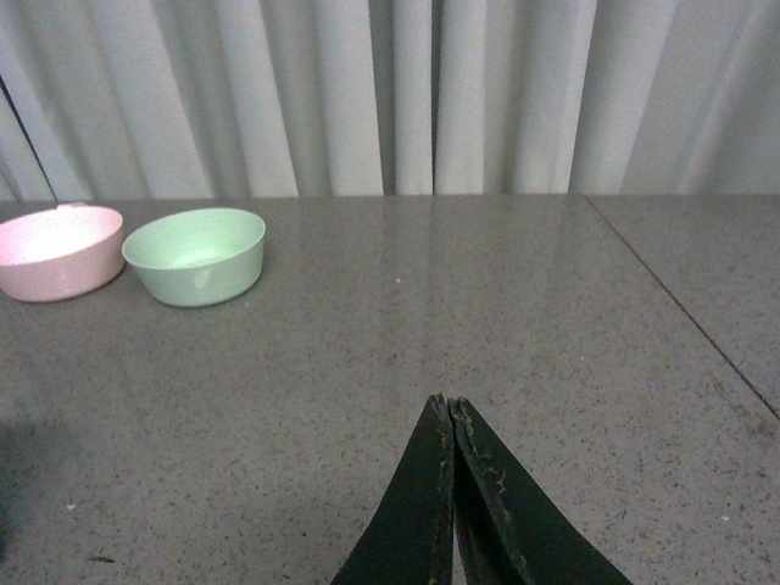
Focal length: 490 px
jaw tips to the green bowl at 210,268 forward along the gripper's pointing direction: 0.265m
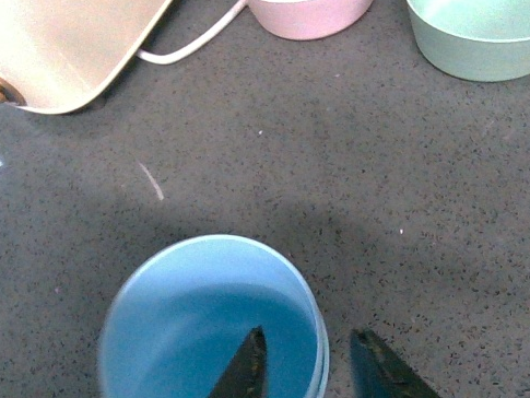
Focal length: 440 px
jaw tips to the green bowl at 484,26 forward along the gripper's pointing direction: 0.249m
